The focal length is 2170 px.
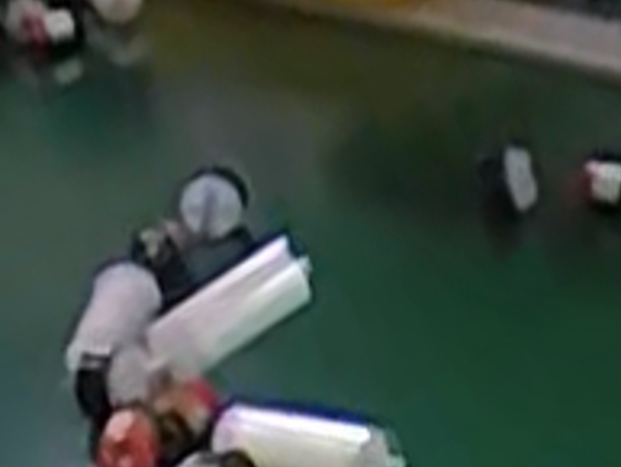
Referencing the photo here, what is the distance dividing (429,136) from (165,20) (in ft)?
0.69

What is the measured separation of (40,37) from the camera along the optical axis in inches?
41.20

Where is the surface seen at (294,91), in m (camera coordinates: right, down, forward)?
(-0.008, -0.076, 1.179)

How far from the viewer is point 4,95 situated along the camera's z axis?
105.6 centimetres

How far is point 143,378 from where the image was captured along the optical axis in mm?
635

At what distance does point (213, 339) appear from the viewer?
2.127 feet

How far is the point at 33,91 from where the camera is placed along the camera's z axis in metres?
1.07

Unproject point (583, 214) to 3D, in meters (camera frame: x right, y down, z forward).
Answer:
(0.097, -0.007, 0.765)

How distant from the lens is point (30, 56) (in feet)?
3.46

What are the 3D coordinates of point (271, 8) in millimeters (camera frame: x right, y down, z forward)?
(-19, -114, 1109)

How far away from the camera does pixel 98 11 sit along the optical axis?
1059 mm

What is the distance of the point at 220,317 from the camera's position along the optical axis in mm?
647

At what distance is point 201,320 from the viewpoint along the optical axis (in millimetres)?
645
